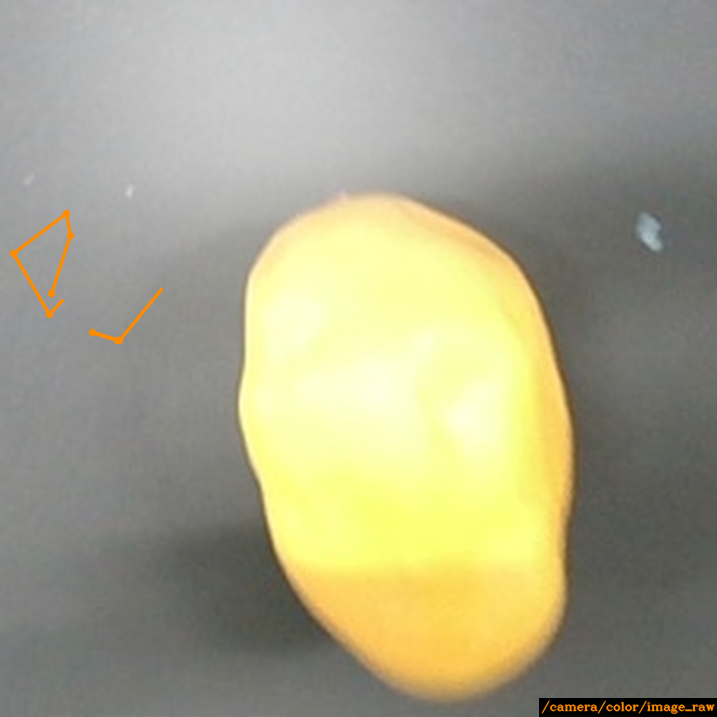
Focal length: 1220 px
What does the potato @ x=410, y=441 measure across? 5.9 cm
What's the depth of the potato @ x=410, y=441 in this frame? 20.2 cm
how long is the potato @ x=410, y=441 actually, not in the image 8.9 cm
